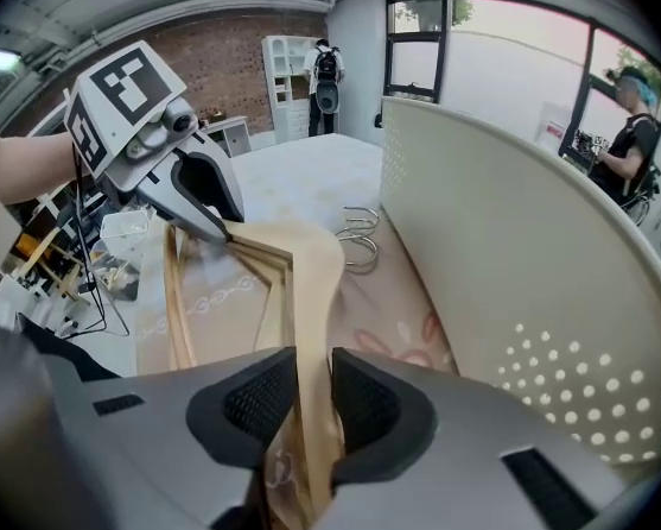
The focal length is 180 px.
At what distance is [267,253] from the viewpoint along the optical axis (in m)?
0.156

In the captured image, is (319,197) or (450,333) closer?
(450,333)

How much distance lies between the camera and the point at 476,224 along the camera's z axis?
0.091 m

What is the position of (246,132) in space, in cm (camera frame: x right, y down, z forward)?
(-116.4, -188.1, 202.4)

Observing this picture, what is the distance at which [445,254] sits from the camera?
12.6 cm

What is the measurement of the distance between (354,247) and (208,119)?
3.275 m

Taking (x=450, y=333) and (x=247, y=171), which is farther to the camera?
(x=247, y=171)

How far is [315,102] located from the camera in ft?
7.216

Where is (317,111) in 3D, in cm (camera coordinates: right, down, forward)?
(-16.6, -244.2, 231.8)

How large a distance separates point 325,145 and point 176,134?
44.8 cm

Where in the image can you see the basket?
[509, 254]

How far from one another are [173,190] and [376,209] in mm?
245

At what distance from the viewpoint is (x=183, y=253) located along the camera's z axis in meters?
0.187

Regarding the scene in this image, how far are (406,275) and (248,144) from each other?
299.5 centimetres

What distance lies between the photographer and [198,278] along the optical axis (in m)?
0.166

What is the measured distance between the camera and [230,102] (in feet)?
6.467

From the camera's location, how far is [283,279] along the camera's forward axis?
0.150 metres

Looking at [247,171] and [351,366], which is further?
[247,171]
